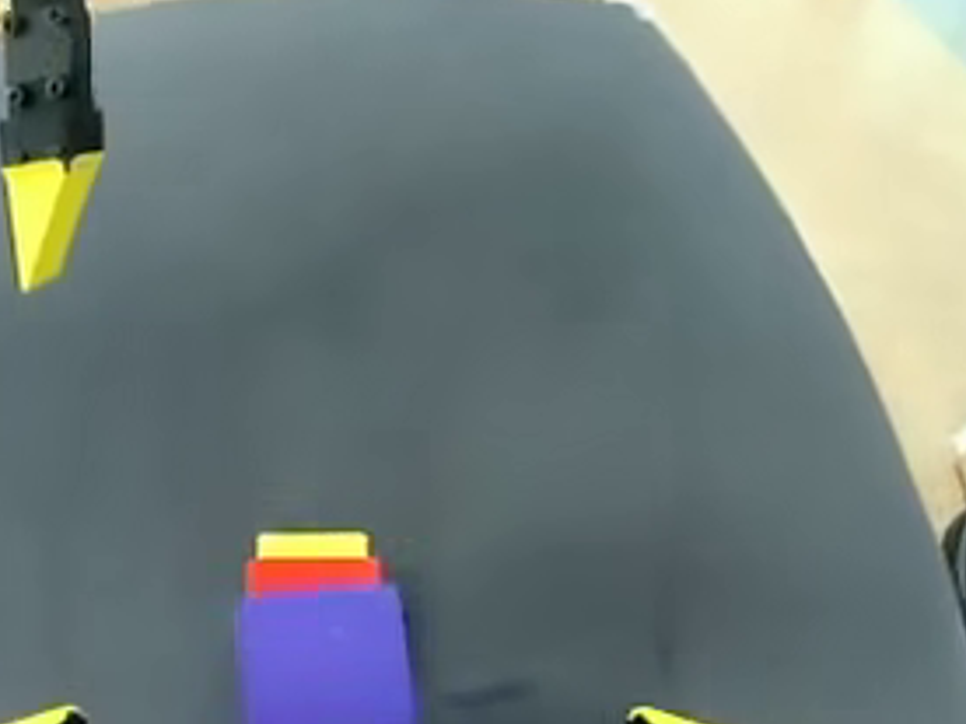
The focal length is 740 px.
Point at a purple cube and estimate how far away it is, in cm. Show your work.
Pixel: (316, 652)
Edges: (244, 681), (408, 668)
Apparent size = √((408 - 244)² + (681 - 668)²) = 165 px
Real size ≈ 3.6 cm
Distance from the camera = focal length · real size / apparent size = 740 · 3.6 / 165 = 16.1 cm
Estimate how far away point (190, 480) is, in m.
0.304
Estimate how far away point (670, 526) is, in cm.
30.7
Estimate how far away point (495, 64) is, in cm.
46.0
